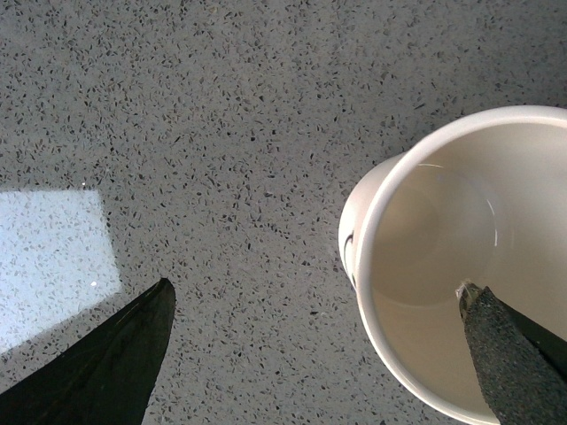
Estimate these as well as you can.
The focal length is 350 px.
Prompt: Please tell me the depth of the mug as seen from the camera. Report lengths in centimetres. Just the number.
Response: 17.8

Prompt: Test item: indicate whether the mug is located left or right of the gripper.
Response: right

